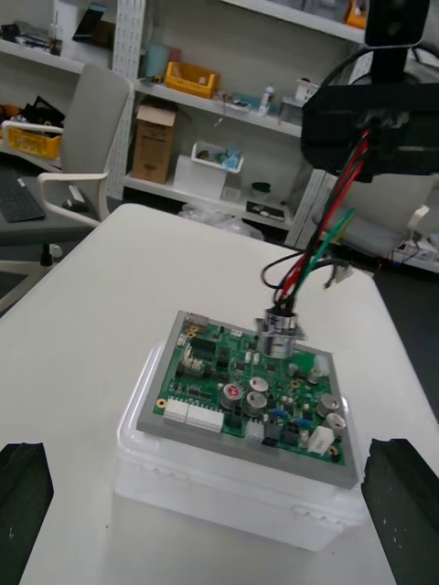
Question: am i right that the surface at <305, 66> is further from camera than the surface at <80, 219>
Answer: Yes.

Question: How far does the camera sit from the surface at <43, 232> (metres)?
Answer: Approximately 1.25 m.

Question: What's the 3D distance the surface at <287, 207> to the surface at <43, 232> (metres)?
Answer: Approximately 2.11 m.

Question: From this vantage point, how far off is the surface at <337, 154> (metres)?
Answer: Approximately 0.30 m.

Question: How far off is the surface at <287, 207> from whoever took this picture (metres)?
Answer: Approximately 2.93 m.

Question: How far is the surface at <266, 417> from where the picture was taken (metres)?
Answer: Approximately 0.33 m.

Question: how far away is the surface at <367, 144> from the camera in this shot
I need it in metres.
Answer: Approximately 0.28 m.

